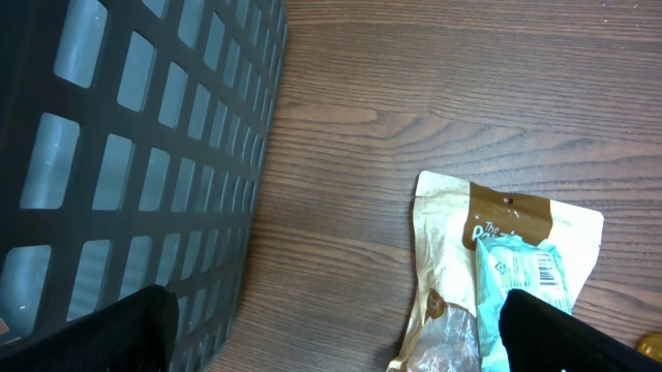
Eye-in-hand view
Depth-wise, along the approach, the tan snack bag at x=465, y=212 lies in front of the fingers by 0.165 m.
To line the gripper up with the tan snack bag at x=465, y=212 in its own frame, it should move 0.109 m right and 0.066 m down.
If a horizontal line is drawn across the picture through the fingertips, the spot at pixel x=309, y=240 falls above it.
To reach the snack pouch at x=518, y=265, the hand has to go right.
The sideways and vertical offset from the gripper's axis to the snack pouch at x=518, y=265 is 0.138 m right and 0.088 m down.
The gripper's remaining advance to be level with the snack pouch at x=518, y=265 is 0.125 m.
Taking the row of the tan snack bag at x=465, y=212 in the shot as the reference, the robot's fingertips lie below it.
